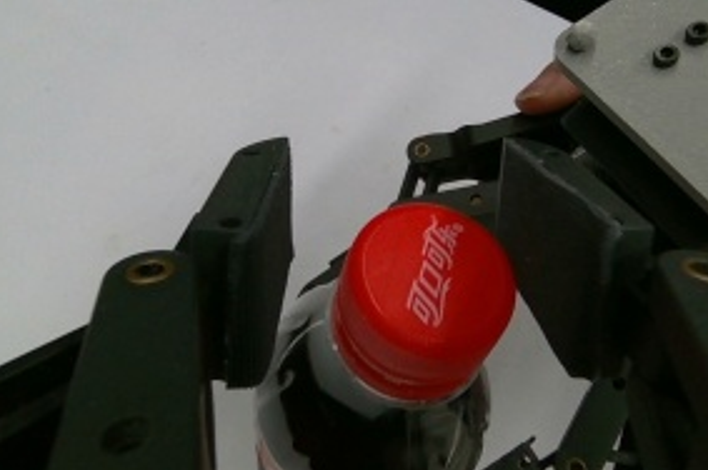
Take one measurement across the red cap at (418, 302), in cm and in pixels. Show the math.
Real span ~ 4.0 cm
Endpoints: (365, 384), (472, 220)
Apparent span = sqrt((472 - 365)**2 + (384 - 220)**2) = 196 px
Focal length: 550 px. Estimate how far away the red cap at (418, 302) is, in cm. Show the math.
Depth = focal length * real span / apparent span = 550 * 4.0 / 196 = 11.2 cm
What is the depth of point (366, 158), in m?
0.350
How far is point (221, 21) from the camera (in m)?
0.389
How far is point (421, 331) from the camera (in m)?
0.101
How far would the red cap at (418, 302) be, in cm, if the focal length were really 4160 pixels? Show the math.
Depth = focal length * real span / apparent span = 4160 * 4.0 / 196 = 84.9 cm
